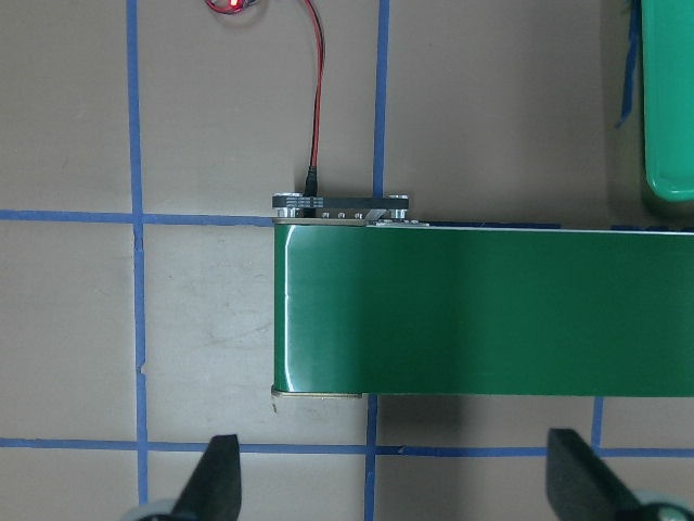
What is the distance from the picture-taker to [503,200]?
505 mm

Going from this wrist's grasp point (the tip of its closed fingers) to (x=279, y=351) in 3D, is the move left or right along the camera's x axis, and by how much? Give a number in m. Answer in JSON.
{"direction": "left", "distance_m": 0.075}

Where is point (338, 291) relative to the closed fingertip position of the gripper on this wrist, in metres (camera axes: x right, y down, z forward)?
(-0.022, -0.032, 0.280)

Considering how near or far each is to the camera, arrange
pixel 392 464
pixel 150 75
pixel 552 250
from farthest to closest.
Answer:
1. pixel 392 464
2. pixel 150 75
3. pixel 552 250

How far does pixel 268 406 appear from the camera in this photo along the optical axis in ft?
1.723

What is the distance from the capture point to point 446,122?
49.6 centimetres

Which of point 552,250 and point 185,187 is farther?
point 185,187

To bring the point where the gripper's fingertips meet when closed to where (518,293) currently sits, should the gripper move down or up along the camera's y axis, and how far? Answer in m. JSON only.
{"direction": "up", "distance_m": 0.030}

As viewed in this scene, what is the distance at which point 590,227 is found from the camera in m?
0.510

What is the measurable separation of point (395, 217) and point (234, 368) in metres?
0.227

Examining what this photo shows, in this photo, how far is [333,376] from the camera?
0.446m

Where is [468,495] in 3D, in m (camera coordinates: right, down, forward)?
(0.128, 0.250, 0.541)

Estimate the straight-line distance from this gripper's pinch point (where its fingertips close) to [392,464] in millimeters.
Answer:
407

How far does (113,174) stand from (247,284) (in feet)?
0.558

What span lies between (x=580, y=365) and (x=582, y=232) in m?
0.119

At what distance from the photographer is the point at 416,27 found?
0.485 meters

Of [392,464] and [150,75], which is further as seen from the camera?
[392,464]

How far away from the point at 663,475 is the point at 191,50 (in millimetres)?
659

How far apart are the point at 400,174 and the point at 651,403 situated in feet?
1.182

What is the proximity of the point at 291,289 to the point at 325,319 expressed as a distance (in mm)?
41

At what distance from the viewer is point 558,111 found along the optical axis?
1.630ft

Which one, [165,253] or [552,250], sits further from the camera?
[165,253]

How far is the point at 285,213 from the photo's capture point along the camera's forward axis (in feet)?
1.423

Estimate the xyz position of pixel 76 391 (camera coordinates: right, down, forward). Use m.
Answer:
(-0.282, 0.133, 0.519)

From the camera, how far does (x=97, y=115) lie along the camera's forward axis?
48.8 cm

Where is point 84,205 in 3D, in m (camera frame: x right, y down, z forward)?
(-0.263, -0.056, 0.498)

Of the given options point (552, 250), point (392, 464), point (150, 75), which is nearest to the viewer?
point (552, 250)
